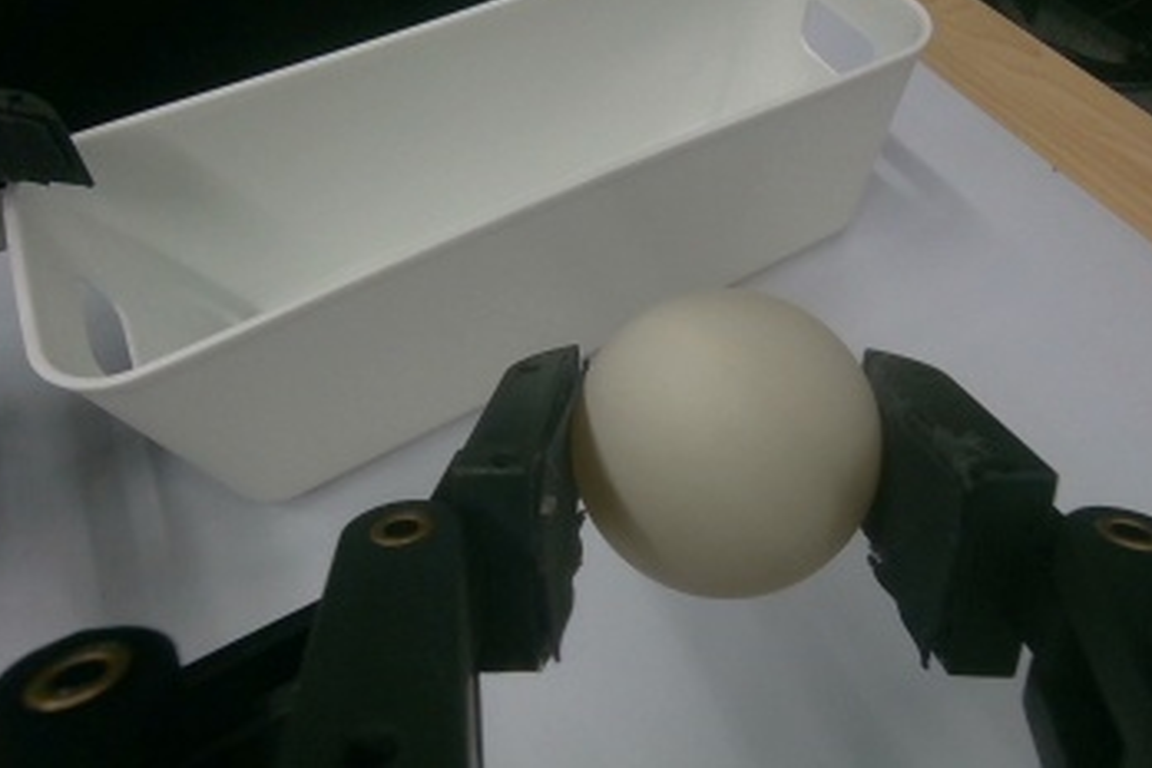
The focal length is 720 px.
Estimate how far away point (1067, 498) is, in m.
0.249
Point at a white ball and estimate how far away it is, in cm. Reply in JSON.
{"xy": [729, 428], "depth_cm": 8.4}
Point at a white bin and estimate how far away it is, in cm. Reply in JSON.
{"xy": [402, 213], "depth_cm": 28.9}
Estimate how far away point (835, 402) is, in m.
0.087
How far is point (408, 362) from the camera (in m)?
0.219
